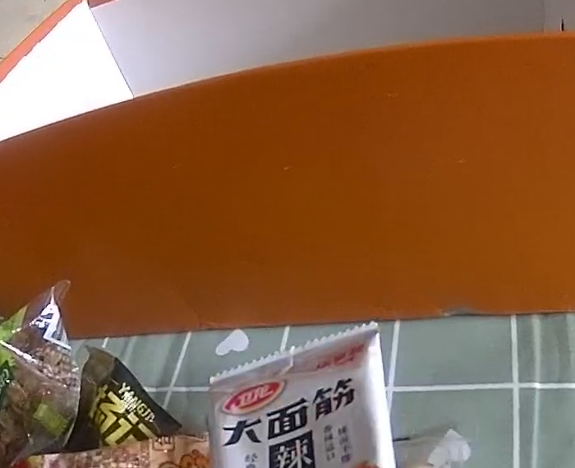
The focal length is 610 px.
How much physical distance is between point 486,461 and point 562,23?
0.703 ft

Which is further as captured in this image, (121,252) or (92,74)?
(92,74)

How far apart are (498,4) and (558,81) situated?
216mm

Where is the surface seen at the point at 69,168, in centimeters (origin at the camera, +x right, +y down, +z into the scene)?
(-7.9, -2.6, 21.5)

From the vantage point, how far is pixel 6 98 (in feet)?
1.032

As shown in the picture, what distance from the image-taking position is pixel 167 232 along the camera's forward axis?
0.230 metres

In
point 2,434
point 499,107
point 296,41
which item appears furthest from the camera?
point 296,41

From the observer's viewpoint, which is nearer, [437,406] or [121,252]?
[437,406]

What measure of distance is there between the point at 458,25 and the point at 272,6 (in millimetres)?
116

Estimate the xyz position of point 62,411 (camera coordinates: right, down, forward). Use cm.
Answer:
(-8.7, 6.5, 21.8)

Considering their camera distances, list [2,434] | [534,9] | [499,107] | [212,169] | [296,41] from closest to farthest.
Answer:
[499,107] < [212,169] < [2,434] < [534,9] < [296,41]

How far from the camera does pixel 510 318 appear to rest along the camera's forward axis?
23.1 cm

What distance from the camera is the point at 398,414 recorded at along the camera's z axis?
0.214 metres

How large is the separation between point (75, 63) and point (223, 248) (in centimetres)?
21.9

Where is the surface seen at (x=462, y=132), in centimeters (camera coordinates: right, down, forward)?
(5.2, -3.2, 18.0)

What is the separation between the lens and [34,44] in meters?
0.339

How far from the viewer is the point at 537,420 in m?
0.195

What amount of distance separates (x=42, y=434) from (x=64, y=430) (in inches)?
0.52

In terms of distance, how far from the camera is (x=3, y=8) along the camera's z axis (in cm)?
77.3

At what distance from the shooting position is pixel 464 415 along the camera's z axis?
0.206 m

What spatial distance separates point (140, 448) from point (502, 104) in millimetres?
148

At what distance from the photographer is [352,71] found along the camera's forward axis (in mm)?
173
